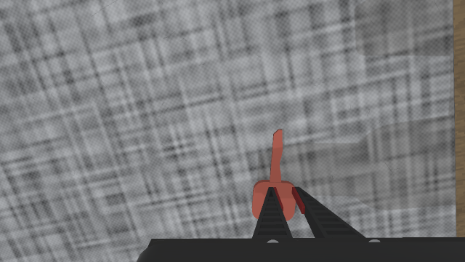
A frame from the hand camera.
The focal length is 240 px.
For the key located at (275, 181), what's the left/right correction for the gripper? [cm]
left by 0.4
In the gripper frame, what is the left/right and up/down move toward the surface at (398, 3)? [cm]
right by 5.8, up by 10.4
Figure out whether the surface at (442, 146) lies left or right of the hand.
right
What is the Euclidean distance from the gripper fingertips to the surface at (267, 159)? [cm]
2.1
